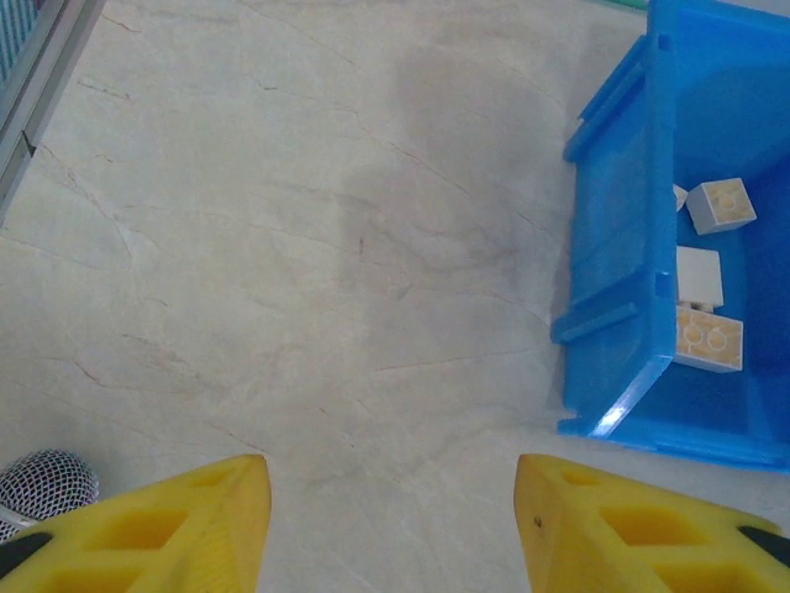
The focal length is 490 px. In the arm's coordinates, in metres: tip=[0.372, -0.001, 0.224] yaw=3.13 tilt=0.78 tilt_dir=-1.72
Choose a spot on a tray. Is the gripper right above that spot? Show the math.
Tray: pixel (611, 324)
Going straight down, the gripper lands at: (345, 466)
Gap right in the image ≈ 0.129 m
Gap up in the image ≈ 0.068 m
Image right, in the arm's axes = (cos(yaw), sin(yaw)) = (cos(3.13), sin(3.13)) = (-1.000, 0.012)
Image up, in the arm's axes = (-sin(yaw), cos(yaw)) = (-0.012, -1.000)
Move = gap right * image right + gap up * image up = 0.129 * (-1.000, 0.012) + 0.068 * (-0.012, -1.000) = (-0.130, -0.066) m
New position = tip + move = (0.372, -0.001) + (-0.130, -0.066) = (0.242, -0.067) m
Length of the move = sqrt((-0.130)^2 + (-0.066)^2) = 0.146 m
Lined up (within 0.02 m)? 0.146 >= 0.02, so no
